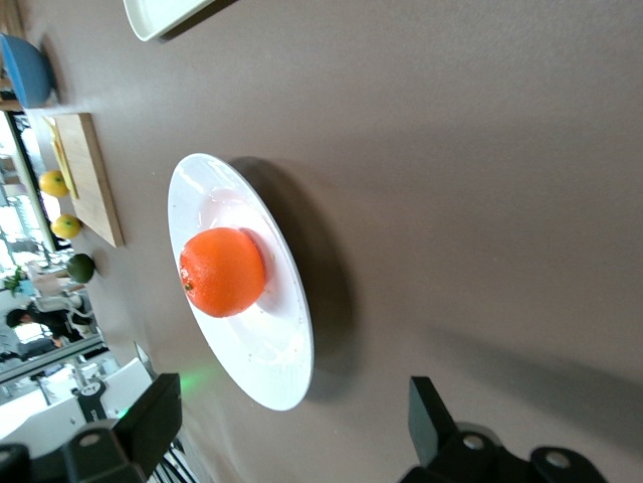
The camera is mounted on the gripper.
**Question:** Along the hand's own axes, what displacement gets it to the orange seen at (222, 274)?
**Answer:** Go 2.6 inches left, 0.8 inches up and 5.5 inches forward.

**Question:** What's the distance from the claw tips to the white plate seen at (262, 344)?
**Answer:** That's about 8.1 inches.

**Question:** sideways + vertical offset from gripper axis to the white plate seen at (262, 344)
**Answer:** The in-plane displacement from the gripper axis to the white plate seen at (262, 344) amounts to 1.8 inches left and 2.3 inches down.

